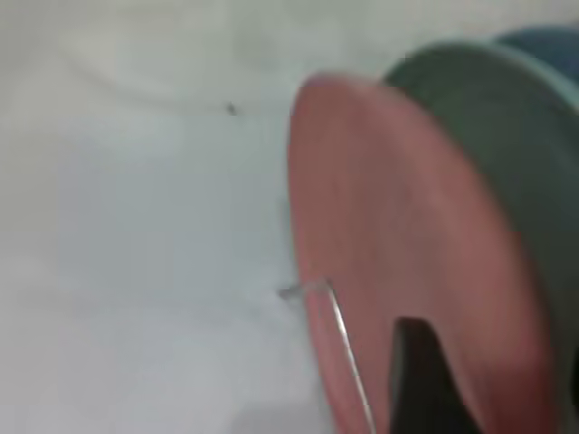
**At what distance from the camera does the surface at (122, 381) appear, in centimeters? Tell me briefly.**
I'd estimate 29.8 centimetres.

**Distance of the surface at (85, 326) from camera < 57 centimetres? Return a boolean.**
True

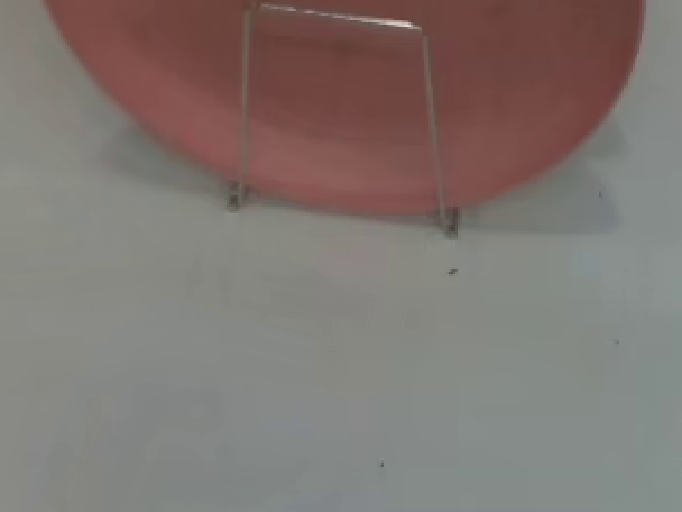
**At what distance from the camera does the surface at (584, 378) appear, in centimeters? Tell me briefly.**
I'd estimate 48.9 centimetres.

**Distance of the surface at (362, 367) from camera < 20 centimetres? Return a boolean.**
False

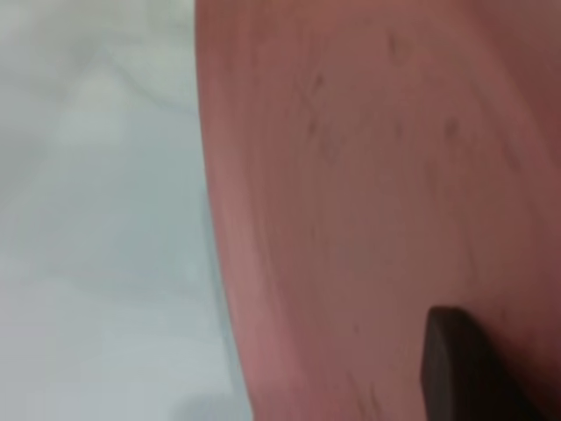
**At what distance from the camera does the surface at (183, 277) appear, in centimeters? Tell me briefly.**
I'd estimate 33.6 centimetres.

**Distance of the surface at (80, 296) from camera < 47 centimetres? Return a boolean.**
True

